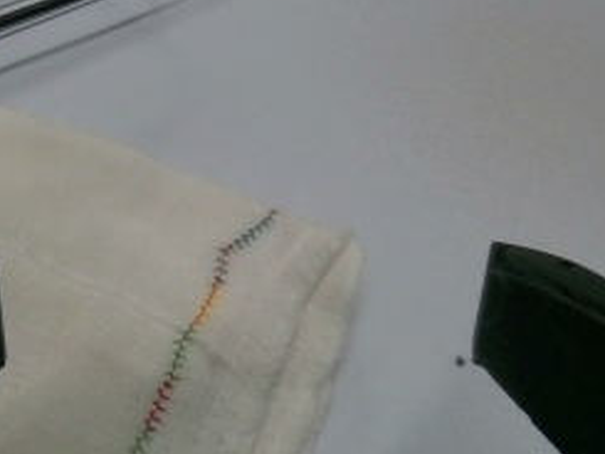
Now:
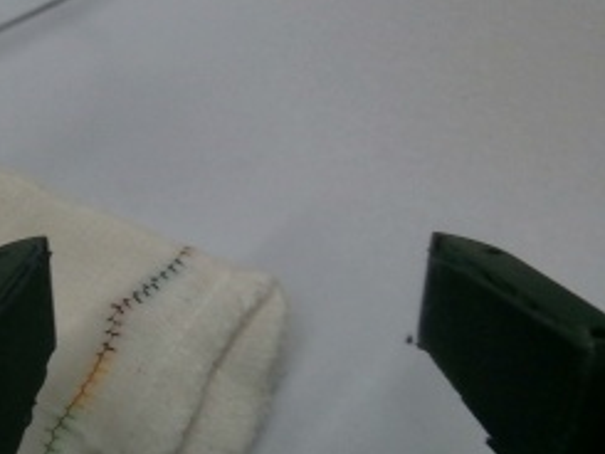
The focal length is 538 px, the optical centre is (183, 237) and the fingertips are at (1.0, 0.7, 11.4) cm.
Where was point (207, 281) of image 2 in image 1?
[296, 233]
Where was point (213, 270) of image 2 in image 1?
[300, 225]
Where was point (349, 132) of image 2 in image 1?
[389, 133]
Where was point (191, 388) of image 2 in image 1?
[290, 313]
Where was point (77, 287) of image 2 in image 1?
[187, 236]
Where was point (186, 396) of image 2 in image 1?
[286, 318]
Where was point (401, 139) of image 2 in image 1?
[432, 142]
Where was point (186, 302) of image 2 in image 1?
[279, 248]
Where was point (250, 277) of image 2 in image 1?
[333, 229]
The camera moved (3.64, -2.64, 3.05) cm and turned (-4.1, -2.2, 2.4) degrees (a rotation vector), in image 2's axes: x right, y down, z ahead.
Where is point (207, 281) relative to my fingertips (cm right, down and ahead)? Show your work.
Match in image 1: (296, 233)
Lens distortion: small
With the camera's turn undone = (296, 233) rotated by (4.1, 2.2, -2.4) degrees = (317, 189)
Disparity in x = 317 − 207 = 110 px
Pixels from centre = 317 − 183 = 134 px
Depth = (focal length × move right − pixels from centre × move ahead) / disparity = (538 × 3.64 − 134 × 3.05) / 110 = (1958.32 − 408.7) / 110 = 1549.62 / 110 = 14.1 cm
Right of the camera = (x − centre x) × depth / focal length = (207 − 183) × 14.1 / 538 = 0.6 cm
Down from the camera = (y − centre y) × depth / focal length = (281 − 237) × 14.1 / 538 = 1.2 cm
From the fingertips = (right, down, depth) − fingertips = (0.6, 1.2, 14.1) − (1.0, 0.7, 11.4) = (-0.4, 0.5, 2.7) cm
Between the fingers? no
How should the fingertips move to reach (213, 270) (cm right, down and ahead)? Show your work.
Match in image 1: (300, 225)
Lens distortion: small
With the camera's turn undone = (300, 225) rotated by (4.1, 2.2, -2.4) degrees = (321, 181)
Disparity in x = 321 − 213 = 108 px
Pixels from centre = 321 − 183 = 138 px
Depth = (focal length × move right − pixels from centre × move ahead) / disparity = (538 × 3.64 − 138 × 3.05) / 108 = (1958.32 − 420.9) / 108 = 1537.42 / 108 = 14.2 cm
Right of the camera = (x − centre x) × depth / focal length = (213 − 183) × 14.2 / 538 = 0.8 cm
Down from the camera = (y − centre y) × depth / focal length = (270 − 237) × 14.2 / 538 = 0.9 cm
From the fingertips = (right, down, depth) − fingertips = (0.8, 0.9, 14.2) − (1.0, 0.7, 11.4) = (-0.2, 0.2, 2.8) cm
Between the fingers? no
